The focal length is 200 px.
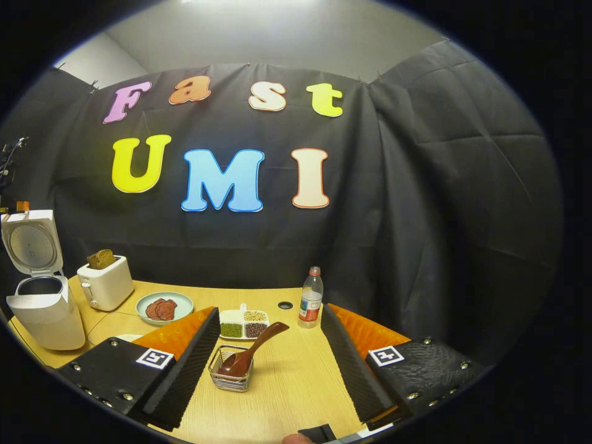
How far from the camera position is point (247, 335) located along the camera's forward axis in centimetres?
45.7

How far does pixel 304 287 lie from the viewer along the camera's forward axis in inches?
21.53

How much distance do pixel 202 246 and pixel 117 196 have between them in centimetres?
52.5

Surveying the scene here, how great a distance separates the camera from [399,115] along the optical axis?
0.734 metres

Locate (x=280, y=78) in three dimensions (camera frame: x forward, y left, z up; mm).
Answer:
(793, 43, 876)

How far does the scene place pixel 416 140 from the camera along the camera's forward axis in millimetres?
671

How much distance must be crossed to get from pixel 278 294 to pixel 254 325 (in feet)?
0.841

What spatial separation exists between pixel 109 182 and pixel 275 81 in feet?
3.361

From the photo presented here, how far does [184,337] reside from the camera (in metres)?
0.080

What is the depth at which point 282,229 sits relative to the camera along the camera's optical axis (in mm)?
849

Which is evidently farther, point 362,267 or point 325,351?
point 362,267

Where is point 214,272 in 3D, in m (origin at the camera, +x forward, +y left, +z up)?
(0.800, 0.356, -0.255)

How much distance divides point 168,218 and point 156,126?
528mm

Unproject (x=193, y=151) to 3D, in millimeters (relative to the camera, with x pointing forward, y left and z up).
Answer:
(737, 440, 358)

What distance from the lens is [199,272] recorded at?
78.4 centimetres

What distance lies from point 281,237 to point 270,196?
0.206 metres

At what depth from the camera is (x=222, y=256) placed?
80.4cm

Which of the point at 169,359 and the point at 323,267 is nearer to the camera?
the point at 169,359

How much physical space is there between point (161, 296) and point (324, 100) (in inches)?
49.22

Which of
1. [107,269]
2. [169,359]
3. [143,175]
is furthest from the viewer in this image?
[143,175]

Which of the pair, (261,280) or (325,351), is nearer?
(325,351)

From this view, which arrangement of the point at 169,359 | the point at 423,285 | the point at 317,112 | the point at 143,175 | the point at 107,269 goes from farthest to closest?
the point at 317,112, the point at 143,175, the point at 423,285, the point at 107,269, the point at 169,359

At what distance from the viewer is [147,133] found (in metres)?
0.657
